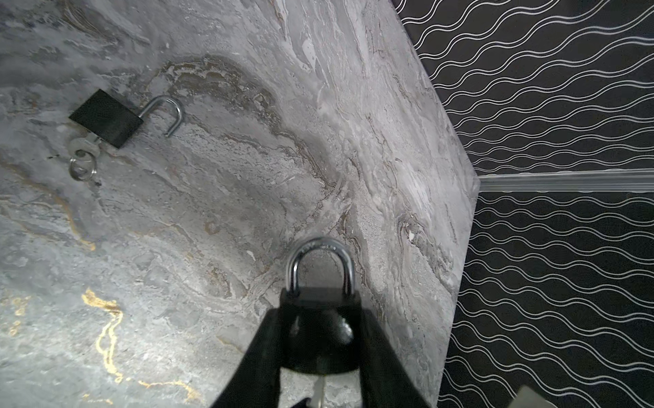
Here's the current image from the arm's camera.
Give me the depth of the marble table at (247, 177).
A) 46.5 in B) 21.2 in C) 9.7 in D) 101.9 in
C
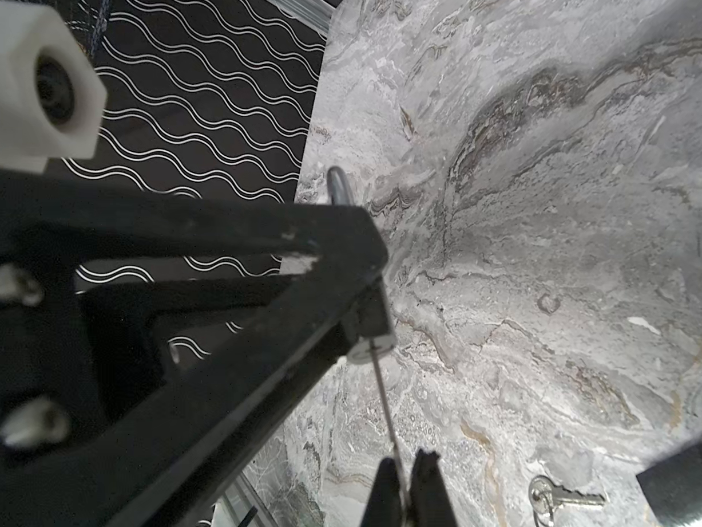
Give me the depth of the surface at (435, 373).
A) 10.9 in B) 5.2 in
A
